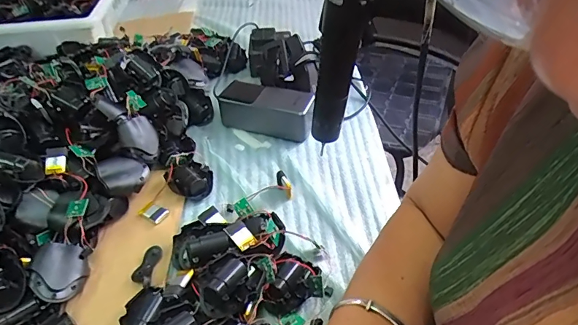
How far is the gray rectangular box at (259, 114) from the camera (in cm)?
58.9
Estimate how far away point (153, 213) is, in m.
0.48
